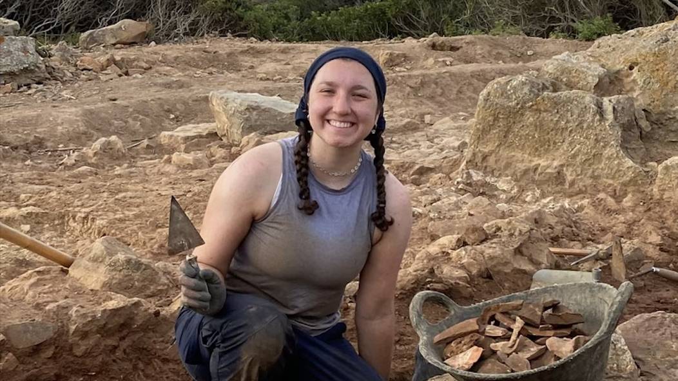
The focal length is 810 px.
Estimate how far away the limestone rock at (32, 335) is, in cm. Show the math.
Opposite edges: (4, 337), (57, 329)
Real size ≈ 20.1 cm
Apparent size = √((57 - 4)² + (337 - 329)²) = 54 px
Depth = focal length · real size / apparent size = 810 · 20.1 / 54 = 301.5 cm
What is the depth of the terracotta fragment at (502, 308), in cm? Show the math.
Opposite edges: (478, 327), (522, 301)
Real size ≈ 16.6 cm
Apparent size = √((522 - 478)² + (327 - 301)²) = 51 px
Depth = focal length · real size / apparent size = 810 · 16.6 / 51 = 263.6 cm
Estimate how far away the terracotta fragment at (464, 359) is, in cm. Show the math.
Opposite edges: (448, 365), (483, 348)
Real size ≈ 11.4 cm
Apparent size = √((483 - 448)² + (365 - 348)²) = 39 px
Depth = focal length · real size / apparent size = 810 · 11.4 / 39 = 236.8 cm
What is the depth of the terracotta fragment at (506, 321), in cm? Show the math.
Opposite edges: (494, 316), (515, 323)
Real size ≈ 6.9 cm
Apparent size = √((515 - 494)² + (323 - 316)²) = 22 px
Depth = focal length · real size / apparent size = 810 · 6.9 / 22 = 254.0 cm
